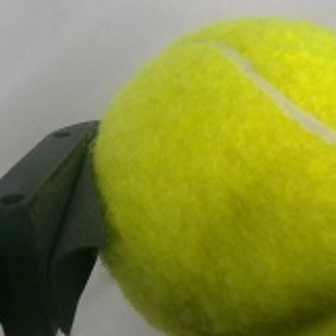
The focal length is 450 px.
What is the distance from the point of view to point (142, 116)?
0.274 feet

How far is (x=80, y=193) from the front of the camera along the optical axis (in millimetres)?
91

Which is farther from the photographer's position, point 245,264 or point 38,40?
point 38,40

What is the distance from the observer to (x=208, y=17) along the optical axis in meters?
0.170

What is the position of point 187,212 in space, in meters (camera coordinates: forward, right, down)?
(0.072, 0.003, 0.007)

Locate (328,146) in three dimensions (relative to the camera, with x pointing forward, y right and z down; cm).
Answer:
(6.5, 2.4, -0.3)

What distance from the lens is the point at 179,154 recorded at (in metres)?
0.074

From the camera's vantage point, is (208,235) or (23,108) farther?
(23,108)

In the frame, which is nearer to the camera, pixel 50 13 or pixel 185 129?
pixel 185 129

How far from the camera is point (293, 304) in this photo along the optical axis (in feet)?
0.221

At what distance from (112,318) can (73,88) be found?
3.39 inches

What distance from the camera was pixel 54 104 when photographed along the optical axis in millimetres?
167

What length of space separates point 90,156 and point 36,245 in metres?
0.028

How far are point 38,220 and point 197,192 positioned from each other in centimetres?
2.7

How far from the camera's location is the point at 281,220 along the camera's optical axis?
66 mm

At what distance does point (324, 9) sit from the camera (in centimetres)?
17.5
